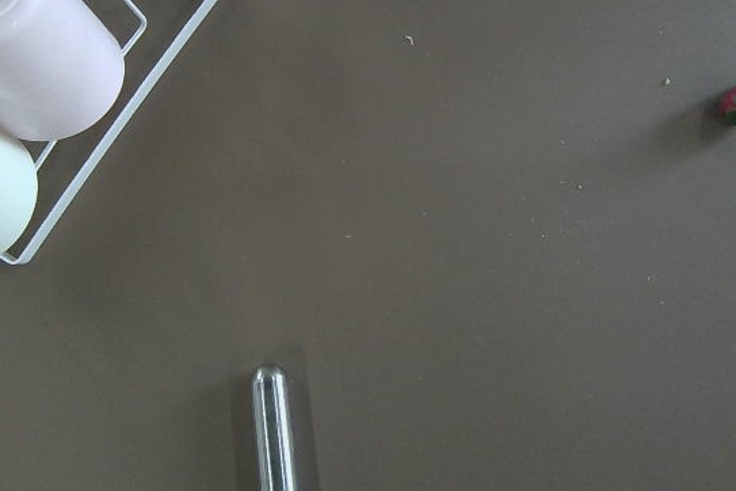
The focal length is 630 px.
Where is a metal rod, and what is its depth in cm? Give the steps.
Position in the image: (271, 415)
Edge pixels: (256, 430), (290, 427)
Size in pixels = sqrt((290 - 256)^2 + (430 - 427)^2) = 34 px
Real size: about 2.0 cm
Depth = focal length * real size / size in pixels = 630 * 2.0 / 34 = 37.1 cm
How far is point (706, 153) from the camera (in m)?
0.42
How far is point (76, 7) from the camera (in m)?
0.29
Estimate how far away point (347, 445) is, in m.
0.39
